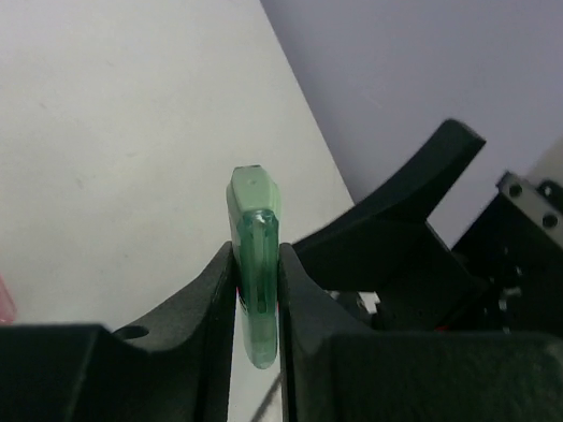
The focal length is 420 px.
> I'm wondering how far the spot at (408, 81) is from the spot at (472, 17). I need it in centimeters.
12.1 cm
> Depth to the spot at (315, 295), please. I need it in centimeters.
9.9 cm
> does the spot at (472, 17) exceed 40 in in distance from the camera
no
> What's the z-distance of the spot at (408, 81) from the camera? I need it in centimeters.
66.0 cm
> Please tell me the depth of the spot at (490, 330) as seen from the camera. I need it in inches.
6.9 in
